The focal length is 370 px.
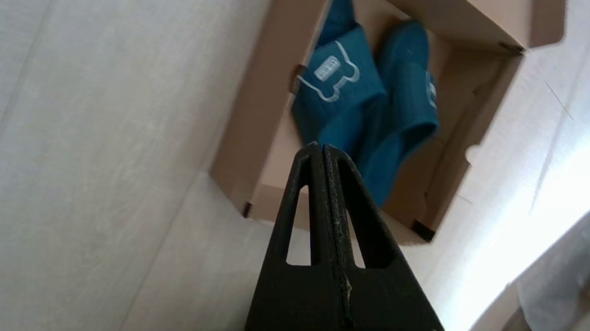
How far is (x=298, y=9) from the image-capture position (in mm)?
355

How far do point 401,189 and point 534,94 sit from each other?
0.355 m

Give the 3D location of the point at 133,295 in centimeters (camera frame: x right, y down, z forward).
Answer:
(-20.3, 16.3, 45.0)

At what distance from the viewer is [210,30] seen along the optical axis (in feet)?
1.214

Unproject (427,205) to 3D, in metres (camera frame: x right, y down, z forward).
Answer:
(0.197, 0.061, 0.545)

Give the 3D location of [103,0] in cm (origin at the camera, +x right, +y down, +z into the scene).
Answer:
(-16.7, -14.4, 31.6)

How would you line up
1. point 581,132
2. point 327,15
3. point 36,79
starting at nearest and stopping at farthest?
point 36,79 → point 327,15 → point 581,132

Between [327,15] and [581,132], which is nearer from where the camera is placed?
[327,15]

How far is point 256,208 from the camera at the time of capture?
0.386 metres

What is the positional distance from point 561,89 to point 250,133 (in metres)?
0.693

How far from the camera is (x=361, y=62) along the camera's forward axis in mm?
440

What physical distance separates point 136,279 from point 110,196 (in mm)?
121

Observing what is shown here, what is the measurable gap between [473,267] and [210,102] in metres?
0.744

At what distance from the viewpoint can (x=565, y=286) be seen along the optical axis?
118.0cm

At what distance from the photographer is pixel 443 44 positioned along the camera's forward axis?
0.549 meters

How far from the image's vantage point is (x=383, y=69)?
1.588ft

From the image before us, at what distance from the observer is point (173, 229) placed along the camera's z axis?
1.445 feet

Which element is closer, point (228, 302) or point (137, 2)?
point (137, 2)

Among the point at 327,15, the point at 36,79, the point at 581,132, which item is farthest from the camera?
the point at 581,132

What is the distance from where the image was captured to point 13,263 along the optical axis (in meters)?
0.366

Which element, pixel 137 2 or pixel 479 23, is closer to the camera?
pixel 137 2

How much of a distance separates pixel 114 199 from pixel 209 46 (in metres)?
0.193

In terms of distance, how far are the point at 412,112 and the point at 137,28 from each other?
1.095 feet
